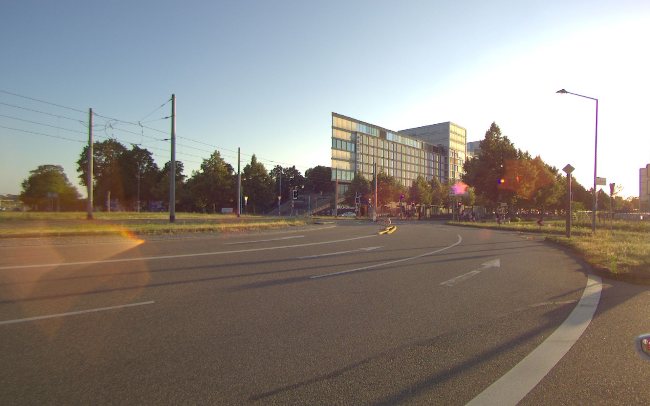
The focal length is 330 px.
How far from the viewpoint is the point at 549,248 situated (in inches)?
558

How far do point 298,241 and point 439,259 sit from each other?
18.6ft

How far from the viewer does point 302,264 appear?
8389 mm

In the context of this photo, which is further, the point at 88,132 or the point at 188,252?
the point at 88,132

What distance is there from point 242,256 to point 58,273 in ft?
13.2

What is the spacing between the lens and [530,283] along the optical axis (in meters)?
7.03

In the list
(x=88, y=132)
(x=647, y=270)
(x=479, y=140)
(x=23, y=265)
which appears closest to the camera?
(x=23, y=265)

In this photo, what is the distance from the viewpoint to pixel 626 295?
6.27 metres

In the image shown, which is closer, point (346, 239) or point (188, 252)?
point (188, 252)

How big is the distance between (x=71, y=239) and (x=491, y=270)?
13309mm

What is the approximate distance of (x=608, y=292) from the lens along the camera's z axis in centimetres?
642

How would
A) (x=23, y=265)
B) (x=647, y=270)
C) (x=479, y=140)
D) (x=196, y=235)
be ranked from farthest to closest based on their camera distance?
(x=479, y=140), (x=196, y=235), (x=647, y=270), (x=23, y=265)

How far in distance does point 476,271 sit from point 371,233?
1030cm

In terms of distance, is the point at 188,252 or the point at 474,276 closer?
the point at 474,276

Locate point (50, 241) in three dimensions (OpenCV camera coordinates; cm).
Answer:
(-911, 115, 1098)

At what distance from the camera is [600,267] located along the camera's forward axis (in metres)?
8.43

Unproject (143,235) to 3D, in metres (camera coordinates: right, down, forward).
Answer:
(-7.15, 1.14, 12.93)

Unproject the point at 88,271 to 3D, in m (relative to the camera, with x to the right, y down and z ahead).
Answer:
(-4.99, 1.33, 6.97)

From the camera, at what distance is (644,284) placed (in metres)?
7.28

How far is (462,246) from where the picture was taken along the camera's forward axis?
13.3m

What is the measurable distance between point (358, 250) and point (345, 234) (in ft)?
19.1

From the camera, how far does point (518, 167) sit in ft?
163

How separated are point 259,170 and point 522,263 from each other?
63.4 metres
